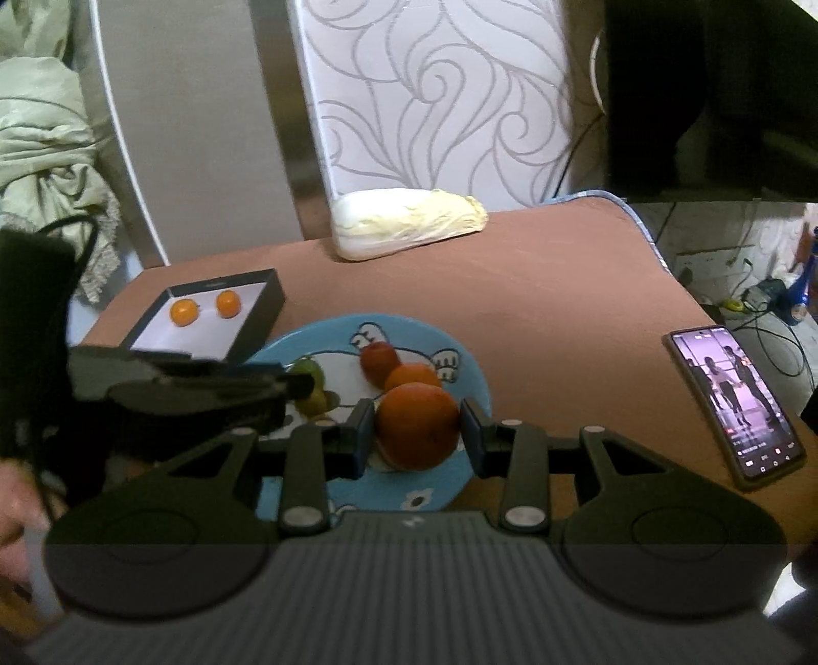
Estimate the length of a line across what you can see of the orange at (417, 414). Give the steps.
Physical size ≈ 3.3 cm
Endpoints: (417, 382), (417, 470)
Size in pixels = 470 - 382 = 88 px
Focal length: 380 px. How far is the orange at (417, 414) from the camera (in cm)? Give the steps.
Distance from the camera = focal length · physical size / size in pixels = 380 · 3.3 / 88 = 14.2 cm
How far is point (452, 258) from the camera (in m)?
0.444
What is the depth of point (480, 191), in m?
0.632
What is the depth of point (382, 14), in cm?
43.8
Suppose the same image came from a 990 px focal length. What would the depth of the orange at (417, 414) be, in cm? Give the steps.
Distance from the camera = focal length · physical size / size in pixels = 990 · 3.3 / 88 = 37.1 cm
